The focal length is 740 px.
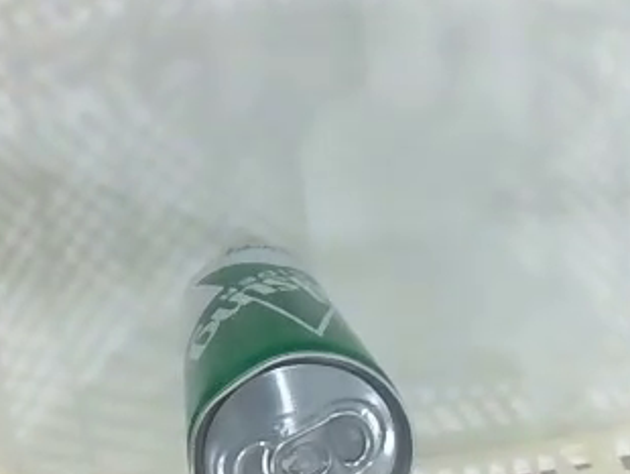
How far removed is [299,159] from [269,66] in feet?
0.12

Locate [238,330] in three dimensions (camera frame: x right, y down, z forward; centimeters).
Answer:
(-1.8, 2.3, 17.8)

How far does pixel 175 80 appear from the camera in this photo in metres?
0.27

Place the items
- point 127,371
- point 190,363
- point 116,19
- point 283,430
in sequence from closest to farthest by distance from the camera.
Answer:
point 283,430 → point 190,363 → point 116,19 → point 127,371

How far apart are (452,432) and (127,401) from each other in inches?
5.43

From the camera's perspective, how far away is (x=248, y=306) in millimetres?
195

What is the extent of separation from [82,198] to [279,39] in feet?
0.31

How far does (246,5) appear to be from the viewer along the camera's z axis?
0.27 m

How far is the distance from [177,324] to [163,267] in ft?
0.08

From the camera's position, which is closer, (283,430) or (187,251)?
(283,430)

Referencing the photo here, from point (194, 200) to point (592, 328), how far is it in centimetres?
17.8

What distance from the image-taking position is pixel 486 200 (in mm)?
292

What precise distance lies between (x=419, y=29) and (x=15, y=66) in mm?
154

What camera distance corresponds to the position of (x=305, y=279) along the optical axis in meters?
0.24

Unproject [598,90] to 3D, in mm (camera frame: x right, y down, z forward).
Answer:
(120, -63, 292)

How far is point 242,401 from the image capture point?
15.4 cm

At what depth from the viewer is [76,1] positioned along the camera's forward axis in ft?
0.84

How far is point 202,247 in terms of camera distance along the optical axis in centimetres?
27.9

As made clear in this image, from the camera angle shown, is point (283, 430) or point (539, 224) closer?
point (283, 430)

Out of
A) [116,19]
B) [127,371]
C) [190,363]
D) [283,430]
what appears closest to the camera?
[283,430]

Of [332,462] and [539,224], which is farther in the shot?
[539,224]

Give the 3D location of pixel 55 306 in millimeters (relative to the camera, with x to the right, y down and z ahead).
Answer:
(-100, 26, 274)

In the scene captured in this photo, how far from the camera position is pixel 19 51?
0.26m
